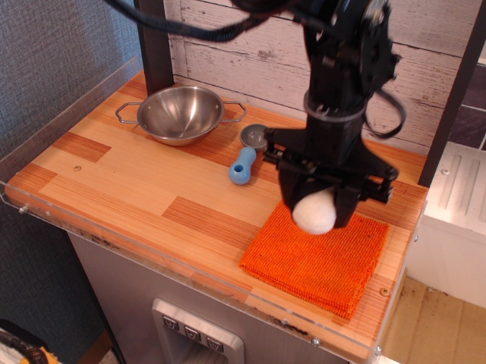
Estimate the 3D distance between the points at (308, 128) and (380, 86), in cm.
5.4
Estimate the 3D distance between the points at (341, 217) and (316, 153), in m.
0.060
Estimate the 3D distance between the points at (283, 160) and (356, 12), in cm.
13.6
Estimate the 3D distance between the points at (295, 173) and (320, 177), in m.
0.019
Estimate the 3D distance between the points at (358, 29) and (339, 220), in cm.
15.9
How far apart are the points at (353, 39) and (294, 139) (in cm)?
10.6
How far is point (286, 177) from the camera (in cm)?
35.7
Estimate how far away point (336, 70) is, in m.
0.274
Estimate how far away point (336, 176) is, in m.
0.343
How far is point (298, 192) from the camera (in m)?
0.381
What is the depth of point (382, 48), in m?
0.268
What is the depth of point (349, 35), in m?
0.248
